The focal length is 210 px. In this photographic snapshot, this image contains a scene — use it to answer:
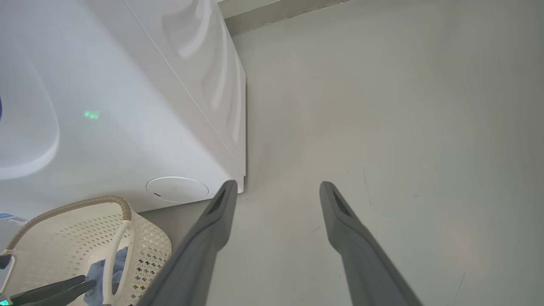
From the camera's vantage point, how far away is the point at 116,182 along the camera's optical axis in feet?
1.042

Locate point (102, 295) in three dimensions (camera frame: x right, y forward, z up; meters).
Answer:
(-0.220, 0.257, -0.188)

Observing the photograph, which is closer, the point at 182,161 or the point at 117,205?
the point at 182,161

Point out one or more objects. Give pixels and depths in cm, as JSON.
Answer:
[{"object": "darker strip", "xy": [276, 12], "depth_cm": 66.2}, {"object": "round cap", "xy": [177, 189], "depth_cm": 35.0}]

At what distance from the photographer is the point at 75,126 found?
0.705 ft

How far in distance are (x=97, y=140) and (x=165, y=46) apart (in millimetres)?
135

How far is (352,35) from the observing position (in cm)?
54.4

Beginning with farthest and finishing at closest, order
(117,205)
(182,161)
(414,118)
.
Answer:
(414,118) → (117,205) → (182,161)

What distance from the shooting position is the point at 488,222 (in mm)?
258

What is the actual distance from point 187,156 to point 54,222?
0.316m

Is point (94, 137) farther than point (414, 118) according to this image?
No

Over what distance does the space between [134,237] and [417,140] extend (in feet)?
1.500

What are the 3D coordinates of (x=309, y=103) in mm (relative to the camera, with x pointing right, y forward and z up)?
(81, 461, 103)

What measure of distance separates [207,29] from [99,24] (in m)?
0.233

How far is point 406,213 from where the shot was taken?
29.5 cm

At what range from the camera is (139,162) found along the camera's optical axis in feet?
0.907

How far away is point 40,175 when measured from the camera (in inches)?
11.20

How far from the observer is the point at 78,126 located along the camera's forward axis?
0.216m
